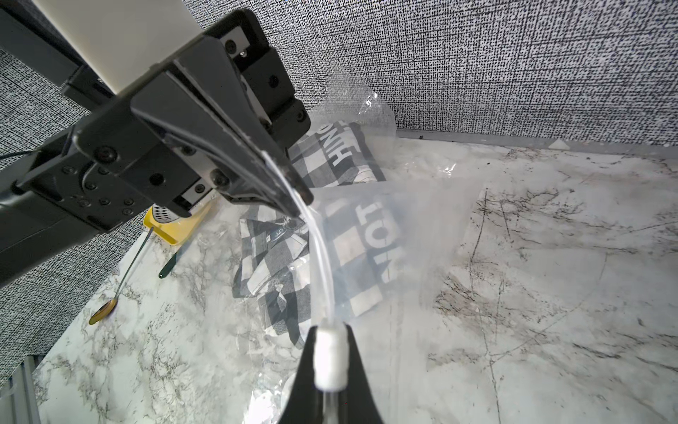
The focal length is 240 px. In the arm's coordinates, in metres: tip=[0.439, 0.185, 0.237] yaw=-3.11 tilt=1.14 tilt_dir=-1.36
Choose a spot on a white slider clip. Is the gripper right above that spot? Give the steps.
White slider clip: at (329, 367)
Spot straight below the gripper: (405, 378)
Offset right in the picture ~ 0.008 m (measured in the arm's xy plane; from this camera angle, the point appears left of the landing spot)
Offset up in the picture ~ -0.010 m (measured in the arm's xy plane; from this camera angle, the point appears above the landing spot)
Picture right, in the arm's axes = (cos(yaw), sin(yaw)) = (cos(-3.11), sin(-3.11)) = (-1.000, -0.032)
Picture up, in the arm's axes = (-sin(yaw), cos(yaw)) = (0.032, -1.000)
Move = offset right * picture right + offset up * picture up = 0.008 * (-1.000, -0.032) + (-0.010) * (0.032, -1.000) = (-0.008, 0.010) m
Goal = tip + move = (0.439, 0.185) + (-0.008, 0.010) = (0.431, 0.195) m
Distance to move = sqrt((-0.008)**2 + 0.010**2) = 0.013 m
Lined up (within 0.02 m)? 0.013 < 0.02, so yes
